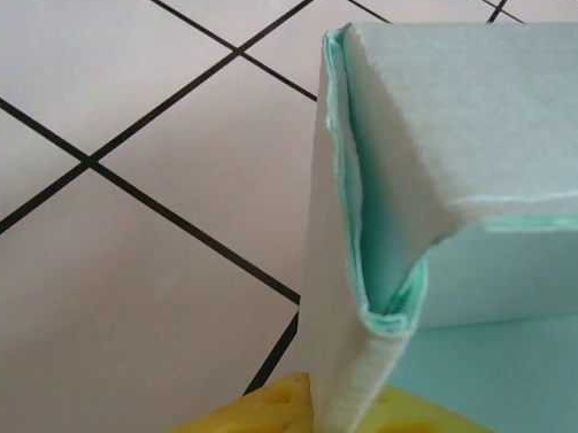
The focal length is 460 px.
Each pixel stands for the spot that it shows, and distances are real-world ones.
The distance separating point column 161, row 262 and point column 82, row 140 is roughly 6 cm.
The distance of point column 147, row 314 from point column 229, row 44 is about 15 cm.
Point column 161, row 262 sits deeper in the scene than point column 302, row 407, by 9 cm.
A string stretched from point column 64, row 278 to point column 302, row 407 would measure 11 cm.
The camera sees point column 229, row 44 at a depth of 24 cm.
Along the camera's viewing axis, point column 64, row 278 is 15 cm out.
Along the camera's viewing axis, point column 147, row 314 is 15 cm out.
